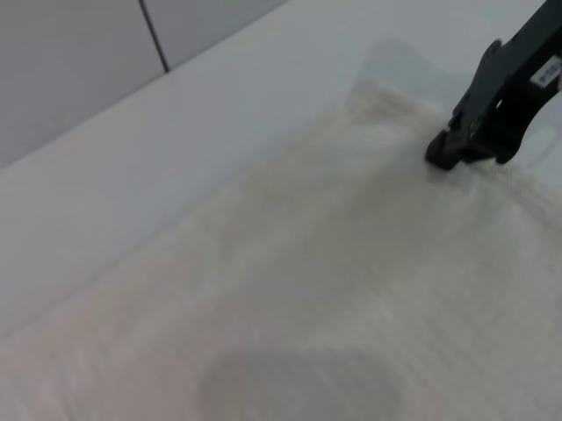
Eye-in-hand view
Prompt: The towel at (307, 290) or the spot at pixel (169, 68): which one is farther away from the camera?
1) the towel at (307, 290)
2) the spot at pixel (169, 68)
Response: 2) the spot at pixel (169, 68)

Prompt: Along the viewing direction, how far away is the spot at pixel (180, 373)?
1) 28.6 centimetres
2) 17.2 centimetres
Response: 1) 28.6 centimetres

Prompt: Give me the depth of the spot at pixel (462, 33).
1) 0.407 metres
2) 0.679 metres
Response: 1) 0.407 metres

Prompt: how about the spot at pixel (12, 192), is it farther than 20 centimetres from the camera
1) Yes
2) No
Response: 1) Yes

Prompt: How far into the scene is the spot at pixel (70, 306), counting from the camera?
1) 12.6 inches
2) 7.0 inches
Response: 1) 12.6 inches

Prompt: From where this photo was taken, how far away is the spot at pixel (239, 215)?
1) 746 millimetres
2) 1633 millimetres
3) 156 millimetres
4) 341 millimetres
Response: 4) 341 millimetres

